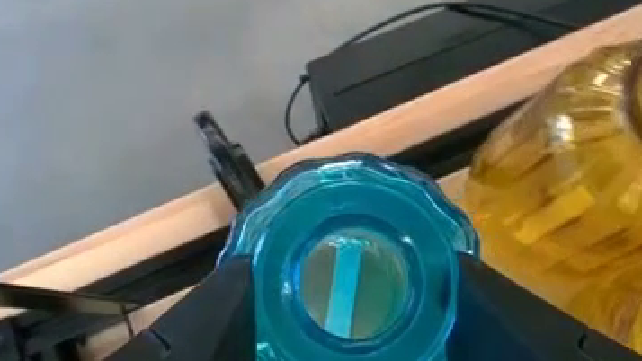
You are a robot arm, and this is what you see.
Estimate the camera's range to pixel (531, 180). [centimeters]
about 16.8cm
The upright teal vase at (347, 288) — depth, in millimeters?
about 102mm
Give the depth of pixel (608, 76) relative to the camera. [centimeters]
about 14.3cm
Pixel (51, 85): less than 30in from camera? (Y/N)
N
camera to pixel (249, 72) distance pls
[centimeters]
about 125.1cm
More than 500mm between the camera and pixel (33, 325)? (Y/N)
N
